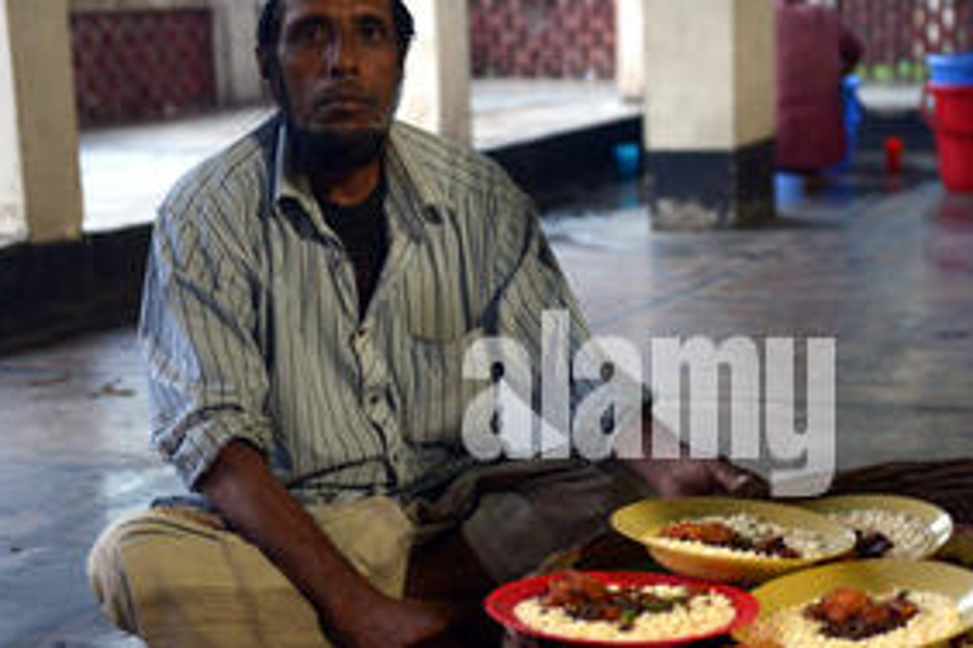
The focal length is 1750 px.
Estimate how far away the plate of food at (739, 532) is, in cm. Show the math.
Edge pixels: (608, 523), (854, 544)
Actual size ≈ 38.3 cm
Size in pixels = sqrt((854 - 608)^2 + (544 - 523)^2) = 247 px
Depth = focal length * actual size / size in pixels = 1750 * 38.3 / 247 = 271.4 cm
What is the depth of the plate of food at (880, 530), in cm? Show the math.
Edge pixels: (806, 504), (949, 513)
Actual size ≈ 23.0 cm
Size in pixels = sqrt((949 - 806)^2 + (513 - 504)^2) = 143 px
Depth = focal length * actual size / size in pixels = 1750 * 23.0 / 143 = 281.5 cm
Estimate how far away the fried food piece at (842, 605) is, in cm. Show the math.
Edge pixels: (816, 603), (870, 605)
Actual size ≈ 7.5 cm
Size in pixels = sqrt((870 - 816)^2 + (605 - 603)^2) = 54 px
Depth = focal length * actual size / size in pixels = 1750 * 7.5 / 54 = 243.1 cm
